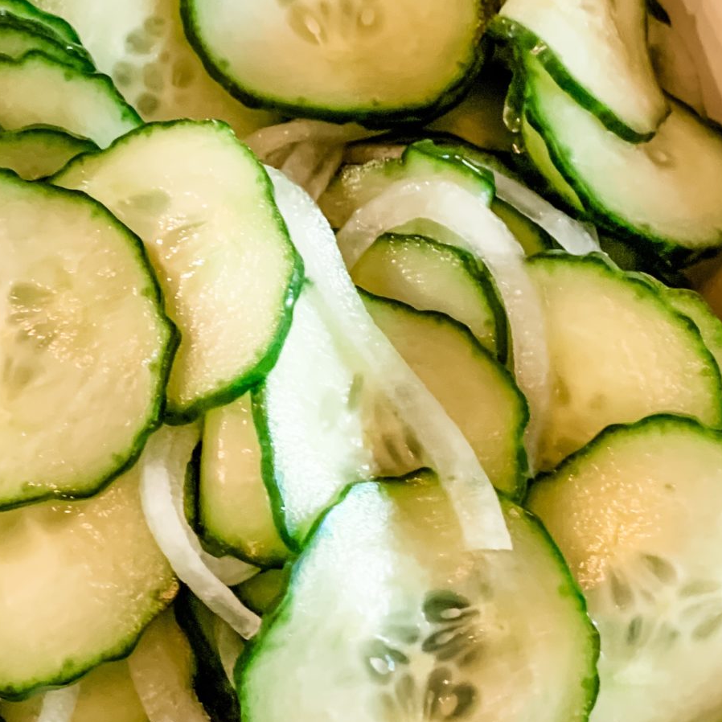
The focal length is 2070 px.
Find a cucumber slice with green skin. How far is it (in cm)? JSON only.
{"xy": [419, 666], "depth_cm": 25.2}
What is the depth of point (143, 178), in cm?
26.3
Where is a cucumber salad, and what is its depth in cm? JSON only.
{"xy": [182, 371], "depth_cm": 25.4}
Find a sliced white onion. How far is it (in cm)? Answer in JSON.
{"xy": [395, 371], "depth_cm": 26.2}
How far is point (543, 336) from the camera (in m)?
0.276
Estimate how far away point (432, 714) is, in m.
0.251
